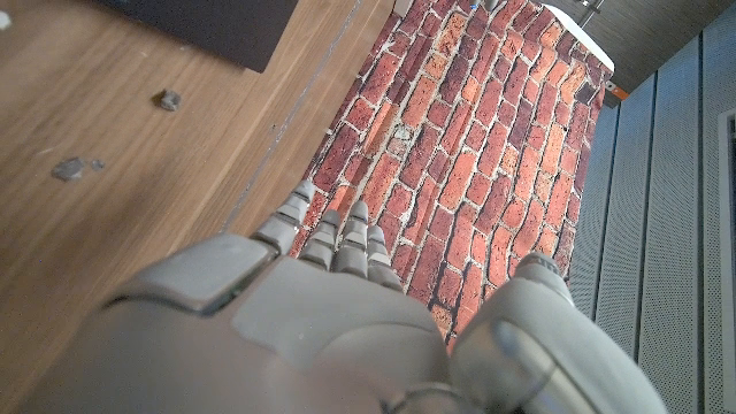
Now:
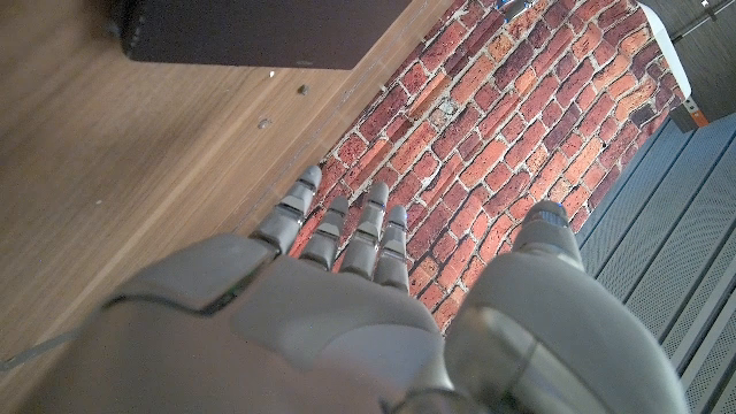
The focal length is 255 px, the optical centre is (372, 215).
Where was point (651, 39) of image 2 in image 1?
[564, 30]
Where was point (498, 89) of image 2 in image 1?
[448, 103]
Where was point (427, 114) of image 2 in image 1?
[384, 146]
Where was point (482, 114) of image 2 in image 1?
[440, 131]
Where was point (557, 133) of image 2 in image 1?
[518, 130]
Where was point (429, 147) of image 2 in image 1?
[397, 179]
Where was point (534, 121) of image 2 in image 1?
[492, 124]
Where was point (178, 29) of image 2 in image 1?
out of view
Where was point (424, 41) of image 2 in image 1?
[360, 77]
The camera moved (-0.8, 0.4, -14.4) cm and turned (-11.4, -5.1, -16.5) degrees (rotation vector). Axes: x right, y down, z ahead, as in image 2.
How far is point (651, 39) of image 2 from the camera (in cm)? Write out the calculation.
In image 1: (564, 30)
Lens distortion: small, but non-square pixels can throw off triangulation
Depth: about 93.9 cm
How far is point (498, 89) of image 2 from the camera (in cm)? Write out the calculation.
In image 1: (448, 103)
Lens distortion: small, but non-square pixels can throw off triangulation
Depth: about 85.0 cm
